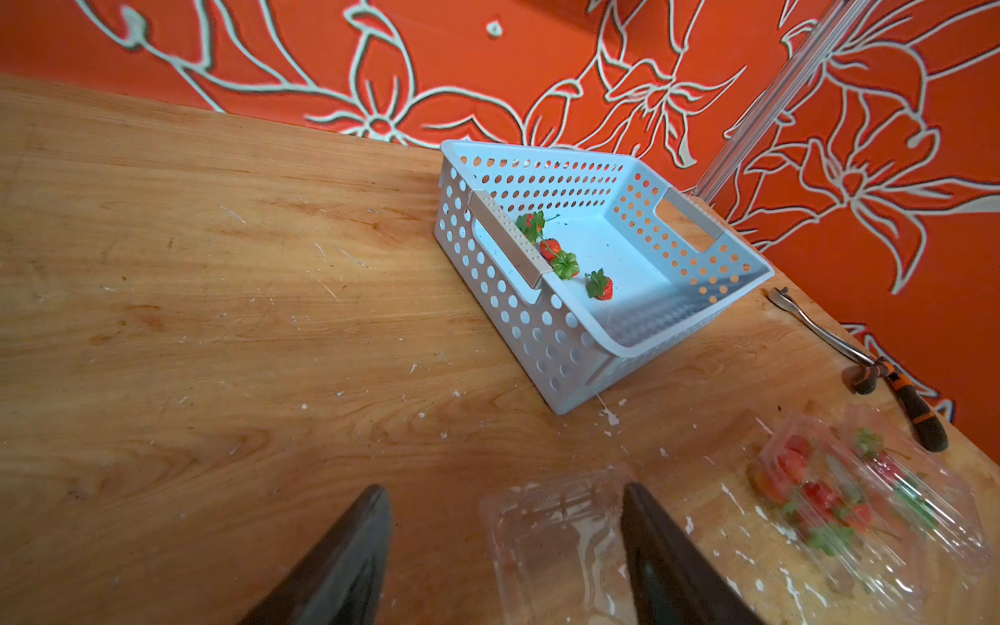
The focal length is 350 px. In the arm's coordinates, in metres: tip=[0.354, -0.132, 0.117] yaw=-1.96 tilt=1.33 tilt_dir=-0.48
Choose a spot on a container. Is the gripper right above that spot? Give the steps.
Container: pixel (581, 341)
Where the gripper would land: (429, 590)
Offset right in the picture: about 0.057 m
Offset up in the picture: about 0.098 m
Picture right, in the arm's axes = (cos(yaw), sin(yaw)) = (cos(-1.96), sin(-1.96)) = (-0.379, -0.925)
Picture up, in the arm's axes = (-sin(yaw), cos(yaw)) = (0.925, -0.379)
Move = offset right * picture right + offset up * picture up = 0.057 * (-0.379, -0.925) + 0.098 * (0.925, -0.379) = (0.069, -0.090) m
New position = tip + move = (0.354, -0.132) + (0.069, -0.090) = (0.423, -0.222) m
Length of the move = sqrt(0.069^2 + (-0.090)^2) = 0.113 m
Lined up (within 0.02 m)? 0.113 >= 0.02, so no
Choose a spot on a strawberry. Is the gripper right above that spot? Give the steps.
Strawberry: pixel (599, 283)
Where the gripper would land: (429, 590)
Offset right in the picture: about 0.128 m
Offset up in the picture: about 0.236 m
Picture right, in the arm's axes = (cos(yaw), sin(yaw)) = (cos(-1.96), sin(-1.96)) = (-0.379, -0.925)
Picture up, in the arm's axes = (-sin(yaw), cos(yaw)) = (0.925, -0.379)
Move = offset right * picture right + offset up * picture up = 0.128 * (-0.379, -0.925) + 0.236 * (0.925, -0.379) = (0.170, -0.208) m
New position = tip + move = (0.354, -0.132) + (0.170, -0.208) = (0.524, -0.340) m
Length of the move = sqrt(0.170^2 + (-0.208)^2) = 0.269 m
Lined up (within 0.02 m)? 0.269 >= 0.02, so no
